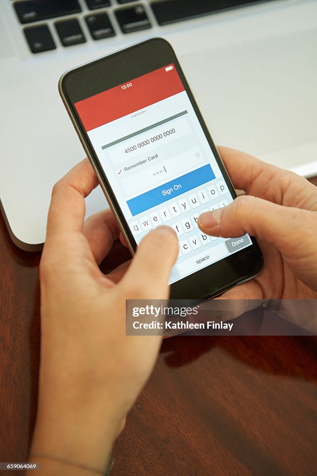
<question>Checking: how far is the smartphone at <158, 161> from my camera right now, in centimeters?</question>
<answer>29.3 cm</answer>
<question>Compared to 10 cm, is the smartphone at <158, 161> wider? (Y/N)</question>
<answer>N</answer>
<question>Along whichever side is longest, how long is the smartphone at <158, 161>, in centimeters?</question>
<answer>12.2 cm</answer>
